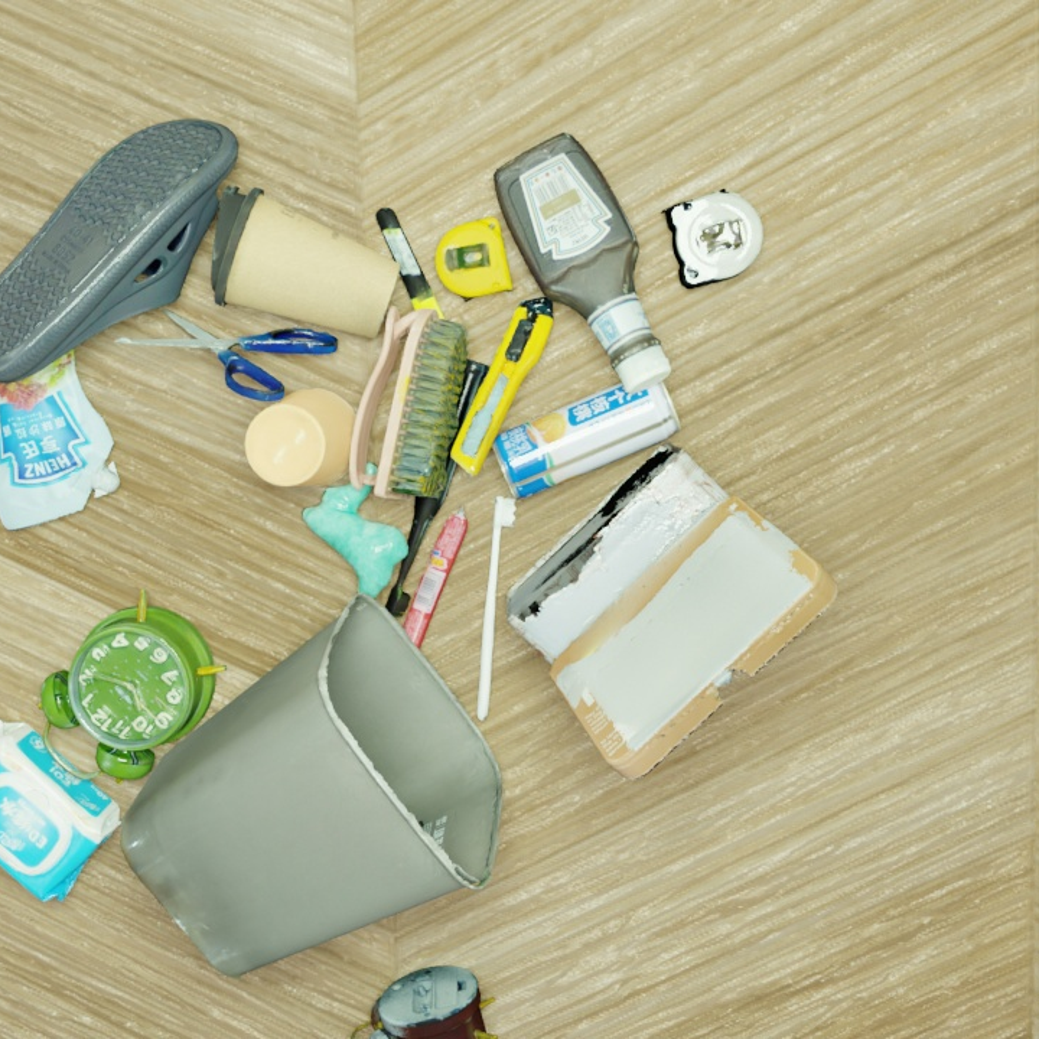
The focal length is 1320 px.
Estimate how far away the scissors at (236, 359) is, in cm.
100.6
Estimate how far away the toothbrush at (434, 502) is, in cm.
103.7
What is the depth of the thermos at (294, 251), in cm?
100.3
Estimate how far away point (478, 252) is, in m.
0.996
